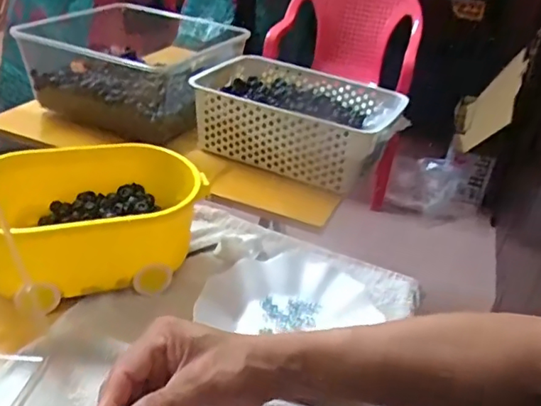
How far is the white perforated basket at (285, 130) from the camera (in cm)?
89.4
